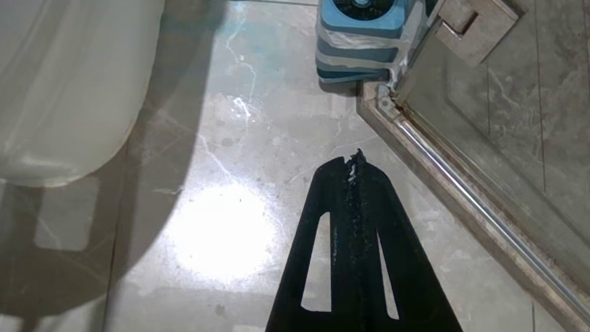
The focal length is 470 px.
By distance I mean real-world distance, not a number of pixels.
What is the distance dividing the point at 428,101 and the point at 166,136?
0.370 m

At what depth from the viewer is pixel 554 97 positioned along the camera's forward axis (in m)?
0.435

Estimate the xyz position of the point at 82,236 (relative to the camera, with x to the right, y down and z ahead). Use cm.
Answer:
(-29.3, 9.8, 64.3)

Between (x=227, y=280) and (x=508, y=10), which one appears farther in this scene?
(x=227, y=280)

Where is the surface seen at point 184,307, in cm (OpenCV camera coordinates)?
(-14.8, 19.2, 61.9)

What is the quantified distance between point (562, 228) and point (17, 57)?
1.898ft

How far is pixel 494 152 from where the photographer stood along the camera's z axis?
55.0cm

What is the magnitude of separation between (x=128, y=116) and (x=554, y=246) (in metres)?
0.604

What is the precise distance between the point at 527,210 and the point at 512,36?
24.5cm

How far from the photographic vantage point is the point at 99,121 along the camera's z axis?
2.021ft

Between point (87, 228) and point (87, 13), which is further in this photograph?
point (87, 228)

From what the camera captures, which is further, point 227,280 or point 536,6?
point 227,280

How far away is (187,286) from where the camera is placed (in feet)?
2.055

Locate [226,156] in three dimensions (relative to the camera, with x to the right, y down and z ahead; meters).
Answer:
(-0.098, -0.013, 0.679)

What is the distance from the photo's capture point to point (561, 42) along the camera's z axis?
0.394 metres

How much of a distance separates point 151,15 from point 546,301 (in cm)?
69.3

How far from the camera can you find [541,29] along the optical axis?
403 mm

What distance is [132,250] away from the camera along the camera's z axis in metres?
0.639

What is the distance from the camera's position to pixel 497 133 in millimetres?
524

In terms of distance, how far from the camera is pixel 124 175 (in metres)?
0.669

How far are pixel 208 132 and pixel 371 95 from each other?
9.50 inches
